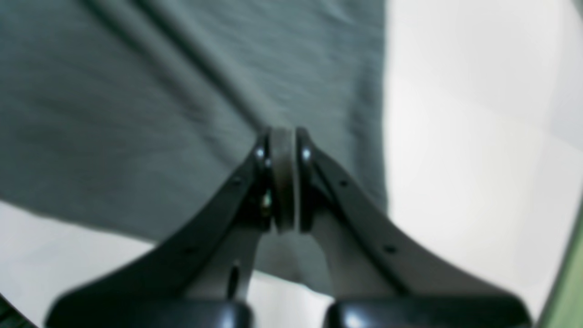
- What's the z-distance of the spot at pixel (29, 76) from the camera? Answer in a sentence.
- From the lens, the spot at pixel (29, 76) is about 142 mm away.
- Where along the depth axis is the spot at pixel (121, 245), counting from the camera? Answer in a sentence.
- The z-distance from the camera to the spot at pixel (121, 245) is 151 mm.
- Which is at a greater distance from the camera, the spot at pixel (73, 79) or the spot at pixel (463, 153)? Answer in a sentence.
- Between the spot at pixel (73, 79) and the spot at pixel (463, 153), the one lying at greater depth is the spot at pixel (463, 153).
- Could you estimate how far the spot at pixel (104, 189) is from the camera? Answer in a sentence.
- Measured from the camera, the spot at pixel (104, 189) is 151 mm away.
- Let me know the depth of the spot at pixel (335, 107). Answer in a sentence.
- The z-distance from the camera to the spot at pixel (335, 107) is 197 mm.
